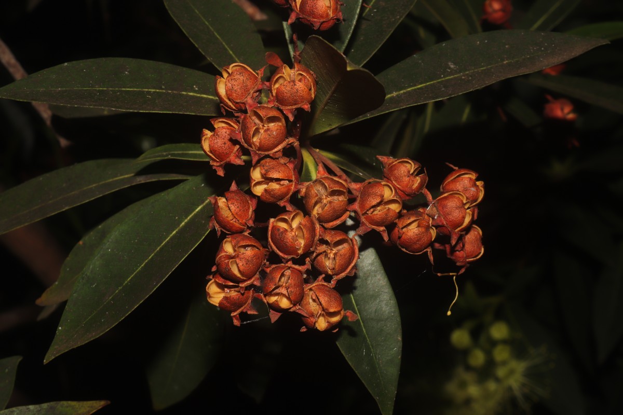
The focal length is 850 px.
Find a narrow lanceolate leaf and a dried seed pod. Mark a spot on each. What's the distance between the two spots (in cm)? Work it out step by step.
Narrow lanceolate leaf: at (475, 65), depth ≈ 26.2 cm
Dried seed pod: at (377, 206), depth ≈ 24.2 cm
Gap across the image ≈ 5.4 cm
Depth gap = 26.2 − 24.2 = 2.0 cm
Total distance = √(gap across the image² + depth gap²) = √(5.4² + 2.0²) = 5.8 cm
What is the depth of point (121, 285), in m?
0.252
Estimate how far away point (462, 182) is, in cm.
25.3
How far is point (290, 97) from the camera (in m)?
0.238
